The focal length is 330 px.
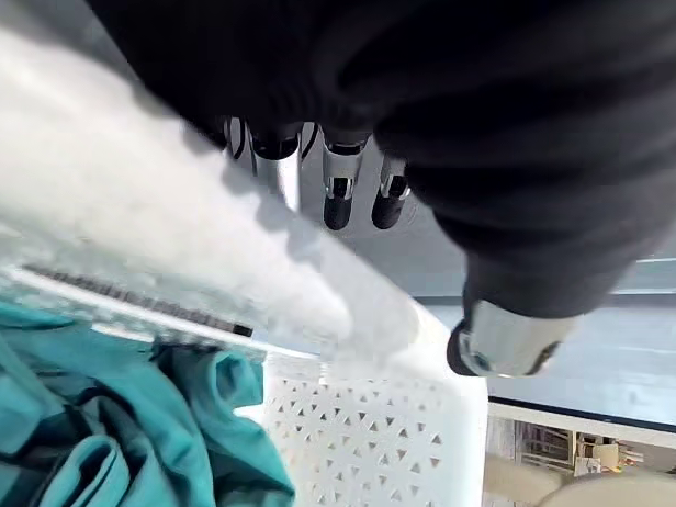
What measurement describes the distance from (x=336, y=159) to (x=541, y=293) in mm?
101

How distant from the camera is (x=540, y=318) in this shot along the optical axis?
68 mm

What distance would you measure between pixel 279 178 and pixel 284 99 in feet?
0.17

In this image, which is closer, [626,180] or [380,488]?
[626,180]

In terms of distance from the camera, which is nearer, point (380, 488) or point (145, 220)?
point (145, 220)

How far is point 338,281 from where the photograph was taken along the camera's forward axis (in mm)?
82

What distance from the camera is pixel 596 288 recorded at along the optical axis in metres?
0.06

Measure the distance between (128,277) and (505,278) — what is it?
6.9 cm

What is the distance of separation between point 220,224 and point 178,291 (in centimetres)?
1.5

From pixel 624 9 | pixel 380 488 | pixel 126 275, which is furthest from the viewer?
pixel 380 488

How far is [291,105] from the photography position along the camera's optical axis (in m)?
0.06

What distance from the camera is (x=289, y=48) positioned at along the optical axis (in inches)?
2.07

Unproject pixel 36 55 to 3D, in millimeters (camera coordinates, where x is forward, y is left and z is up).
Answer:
(44, 39, 25)

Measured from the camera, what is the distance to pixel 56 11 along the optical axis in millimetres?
45

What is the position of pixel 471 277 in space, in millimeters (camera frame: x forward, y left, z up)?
(72, -29, -5)

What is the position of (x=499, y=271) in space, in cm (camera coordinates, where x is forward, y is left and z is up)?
(6.3, -3.1, -0.4)

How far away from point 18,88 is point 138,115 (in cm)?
1.4

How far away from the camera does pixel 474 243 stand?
6.0 cm

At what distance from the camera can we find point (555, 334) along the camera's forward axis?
7.1 centimetres

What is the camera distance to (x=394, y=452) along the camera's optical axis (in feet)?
0.58

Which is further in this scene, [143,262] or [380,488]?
[380,488]

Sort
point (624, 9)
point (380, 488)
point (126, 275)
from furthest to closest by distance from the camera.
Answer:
point (380, 488) > point (126, 275) > point (624, 9)

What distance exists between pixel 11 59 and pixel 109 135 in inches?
0.50
